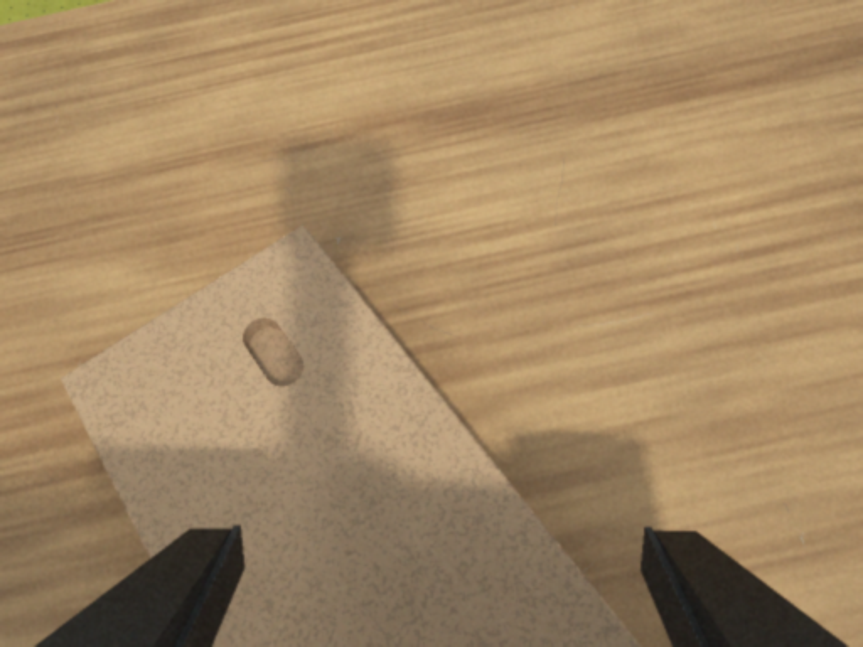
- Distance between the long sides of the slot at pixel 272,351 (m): 0.009
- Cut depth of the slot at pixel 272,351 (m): 0.005
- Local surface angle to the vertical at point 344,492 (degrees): 90
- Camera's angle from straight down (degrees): 28
